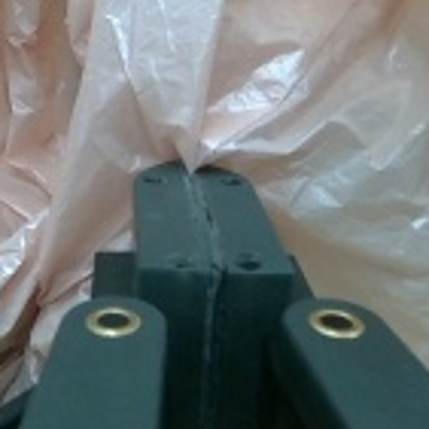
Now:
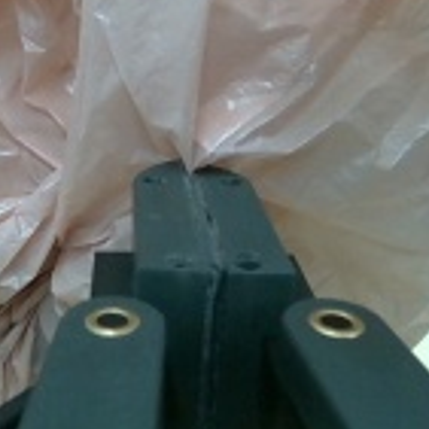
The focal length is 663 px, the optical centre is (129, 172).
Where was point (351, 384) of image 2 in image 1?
on the gripper
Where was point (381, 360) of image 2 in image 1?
on the gripper
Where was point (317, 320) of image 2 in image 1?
on the gripper
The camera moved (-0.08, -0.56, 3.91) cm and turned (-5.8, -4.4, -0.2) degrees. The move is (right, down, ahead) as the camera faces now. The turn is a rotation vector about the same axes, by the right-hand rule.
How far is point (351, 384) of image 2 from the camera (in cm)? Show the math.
Match in image 1: it moves with the camera, so can't triangulate
Depth by eye ~ 6.1 cm
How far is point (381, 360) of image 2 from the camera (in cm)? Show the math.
Match in image 1: it moves with the camera, so can't triangulate
Depth by eye ~ 6.5 cm
